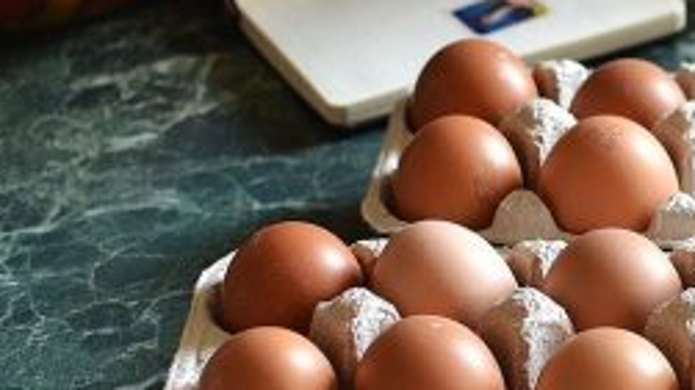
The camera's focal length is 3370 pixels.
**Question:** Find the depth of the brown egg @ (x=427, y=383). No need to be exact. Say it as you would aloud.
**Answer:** Ninety-eight centimetres

